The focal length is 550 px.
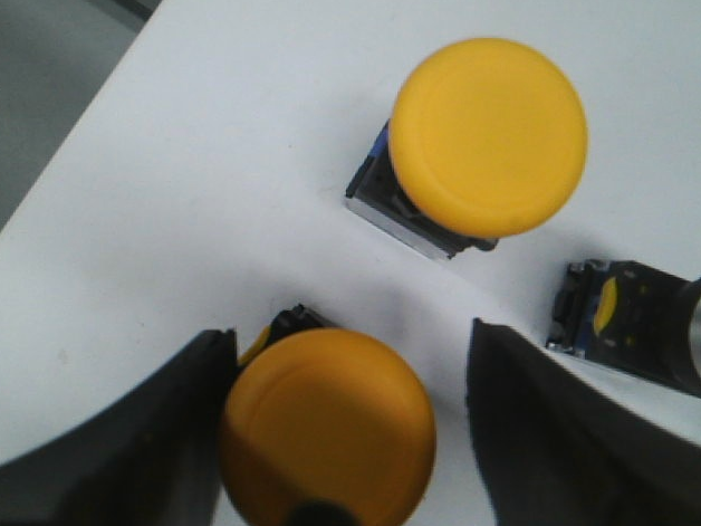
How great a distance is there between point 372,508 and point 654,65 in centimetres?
17.6

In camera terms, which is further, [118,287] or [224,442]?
[118,287]

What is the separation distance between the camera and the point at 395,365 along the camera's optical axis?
0.326 feet

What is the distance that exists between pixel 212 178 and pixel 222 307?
0.132 feet

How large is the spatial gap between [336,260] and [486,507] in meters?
0.09

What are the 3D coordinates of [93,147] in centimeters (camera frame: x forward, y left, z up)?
(16.7, 7.8, 3.5)

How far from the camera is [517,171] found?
10.2 centimetres

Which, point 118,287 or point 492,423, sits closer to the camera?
point 492,423

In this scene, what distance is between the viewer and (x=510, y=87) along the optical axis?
102 mm

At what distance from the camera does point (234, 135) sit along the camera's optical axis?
0.564ft

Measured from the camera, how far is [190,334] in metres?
0.17

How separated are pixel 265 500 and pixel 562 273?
12.7 cm

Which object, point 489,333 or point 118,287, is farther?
point 118,287

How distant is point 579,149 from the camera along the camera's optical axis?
104 mm

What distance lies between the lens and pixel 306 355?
9.7 cm

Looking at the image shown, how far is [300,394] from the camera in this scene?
3.78 inches

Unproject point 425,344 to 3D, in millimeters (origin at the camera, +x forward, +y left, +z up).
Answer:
(176, -24, -26)

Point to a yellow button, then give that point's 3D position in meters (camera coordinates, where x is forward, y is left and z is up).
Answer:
[328,429], at (0.096, 0.004, -0.028)
